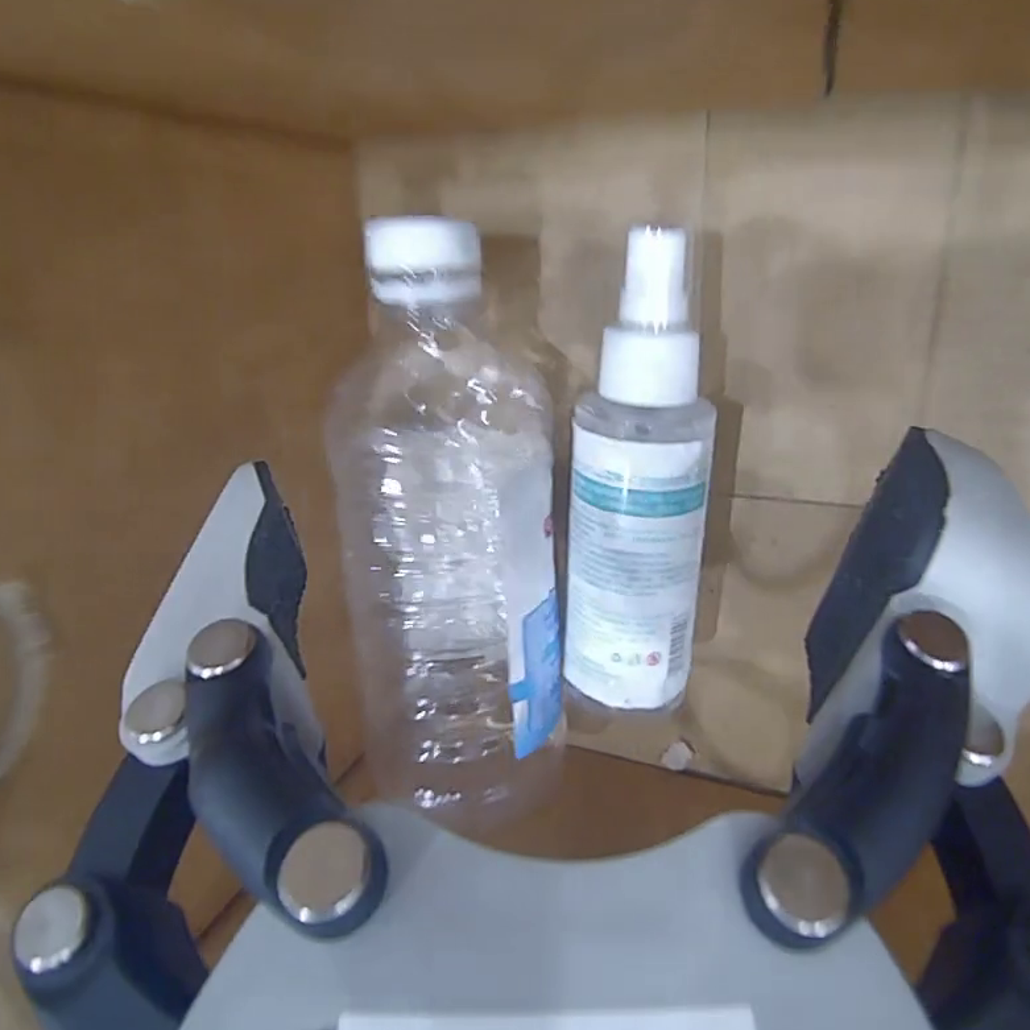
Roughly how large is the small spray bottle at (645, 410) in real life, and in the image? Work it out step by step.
Actual size ≈ 13.4 cm
Opposite edges: (614, 710), (664, 229)
Size in pixels = √((664 - 614)² + (710 - 229)²) = 484 px
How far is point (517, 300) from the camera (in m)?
0.198
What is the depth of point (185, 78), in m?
0.124
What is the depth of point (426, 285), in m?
0.167
